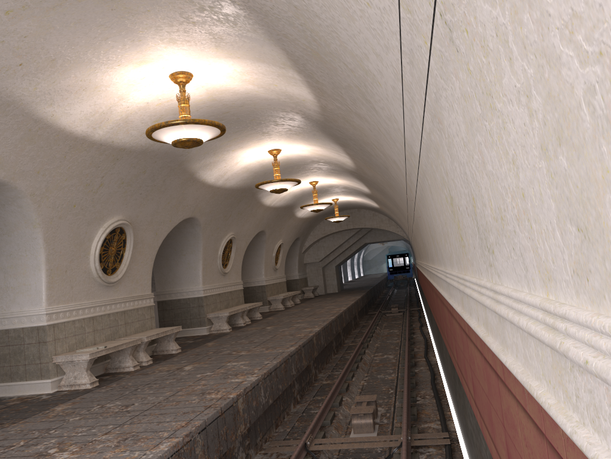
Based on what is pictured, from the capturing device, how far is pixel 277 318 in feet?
52.6

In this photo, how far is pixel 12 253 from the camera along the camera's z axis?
777cm

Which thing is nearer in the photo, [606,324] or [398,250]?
[606,324]

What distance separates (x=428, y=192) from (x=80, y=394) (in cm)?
577

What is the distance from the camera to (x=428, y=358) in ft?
39.5

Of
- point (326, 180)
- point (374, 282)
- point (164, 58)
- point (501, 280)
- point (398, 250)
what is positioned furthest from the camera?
point (398, 250)

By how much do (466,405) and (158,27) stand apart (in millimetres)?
5017

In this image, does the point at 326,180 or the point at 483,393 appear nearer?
the point at 483,393

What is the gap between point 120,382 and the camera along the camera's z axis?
7.85 metres

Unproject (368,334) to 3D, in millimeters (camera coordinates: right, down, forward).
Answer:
(2008, 3360, 16880)

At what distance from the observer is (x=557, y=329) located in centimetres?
103

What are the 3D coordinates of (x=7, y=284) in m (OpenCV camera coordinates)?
(-4.44, 0.81, 7.88)

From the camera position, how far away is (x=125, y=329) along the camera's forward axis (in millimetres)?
9817

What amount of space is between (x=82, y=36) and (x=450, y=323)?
4609 mm

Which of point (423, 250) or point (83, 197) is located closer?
point (83, 197)

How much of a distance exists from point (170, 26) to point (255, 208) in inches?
413

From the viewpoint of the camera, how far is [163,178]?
32.5ft

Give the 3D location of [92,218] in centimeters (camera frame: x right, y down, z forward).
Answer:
(-347, -18, 860)

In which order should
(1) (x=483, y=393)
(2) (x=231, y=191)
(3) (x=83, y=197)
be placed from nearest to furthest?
1. (1) (x=483, y=393)
2. (3) (x=83, y=197)
3. (2) (x=231, y=191)

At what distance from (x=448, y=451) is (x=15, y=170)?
6.29m

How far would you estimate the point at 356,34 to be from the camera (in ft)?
10.2

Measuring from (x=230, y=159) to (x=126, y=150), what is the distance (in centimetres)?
320

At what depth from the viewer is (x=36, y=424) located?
580cm
